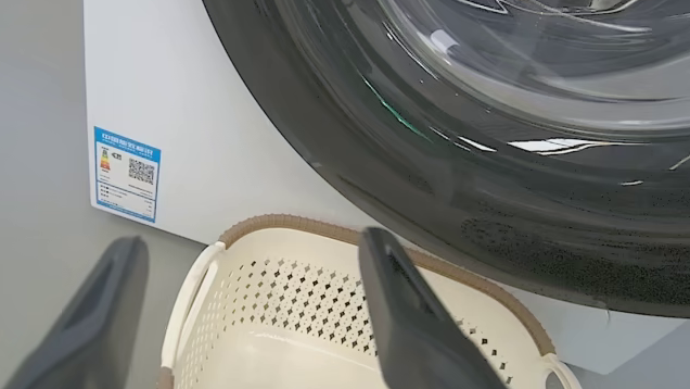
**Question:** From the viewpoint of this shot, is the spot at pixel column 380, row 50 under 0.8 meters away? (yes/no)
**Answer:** Yes.

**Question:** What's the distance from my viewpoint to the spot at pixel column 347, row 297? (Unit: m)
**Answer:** Approximately 0.498 meters.

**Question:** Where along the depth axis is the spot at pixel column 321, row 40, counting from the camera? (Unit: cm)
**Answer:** Approximately 33.7 centimeters.

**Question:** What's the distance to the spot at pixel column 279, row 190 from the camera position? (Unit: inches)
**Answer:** Approximately 18.4 inches.

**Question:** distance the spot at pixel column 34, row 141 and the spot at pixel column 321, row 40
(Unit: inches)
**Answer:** Approximately 16.4 inches.

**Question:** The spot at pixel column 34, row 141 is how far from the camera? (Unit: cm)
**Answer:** Approximately 56.5 centimeters.

